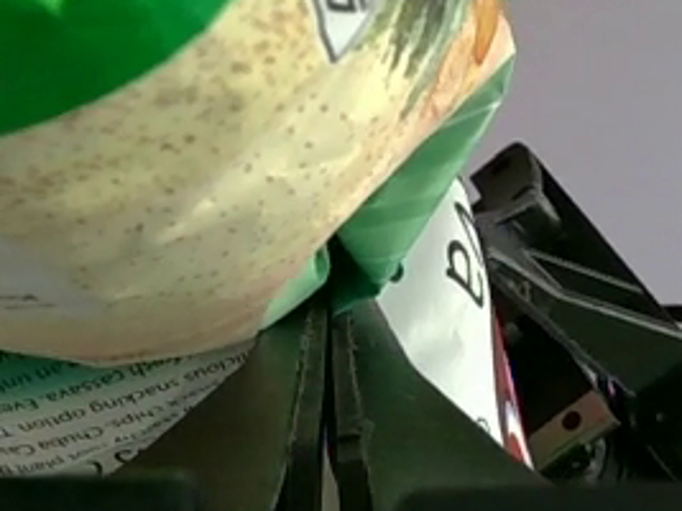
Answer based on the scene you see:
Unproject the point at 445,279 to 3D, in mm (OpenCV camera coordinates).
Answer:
(16, 4, 154)

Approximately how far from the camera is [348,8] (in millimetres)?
89

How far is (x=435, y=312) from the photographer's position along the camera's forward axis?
151 millimetres

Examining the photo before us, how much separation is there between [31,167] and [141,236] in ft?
0.049

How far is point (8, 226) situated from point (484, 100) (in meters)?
0.066

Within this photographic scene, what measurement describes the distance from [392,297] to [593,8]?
1.868 feet

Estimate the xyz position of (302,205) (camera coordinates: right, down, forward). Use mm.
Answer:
(-4, -5, 102)

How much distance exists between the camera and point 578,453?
0.289 meters

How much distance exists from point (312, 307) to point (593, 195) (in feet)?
1.891

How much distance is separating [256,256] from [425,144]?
29mm

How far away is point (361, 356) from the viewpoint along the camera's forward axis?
113 mm

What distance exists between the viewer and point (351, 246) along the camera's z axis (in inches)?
5.16

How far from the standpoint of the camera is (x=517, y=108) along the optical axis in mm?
681

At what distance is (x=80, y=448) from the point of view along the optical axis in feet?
0.429

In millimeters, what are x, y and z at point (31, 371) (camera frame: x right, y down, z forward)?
(-37, 14, 121)

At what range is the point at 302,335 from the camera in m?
0.121

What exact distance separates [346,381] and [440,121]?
0.035 meters

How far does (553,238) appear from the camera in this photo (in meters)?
0.302
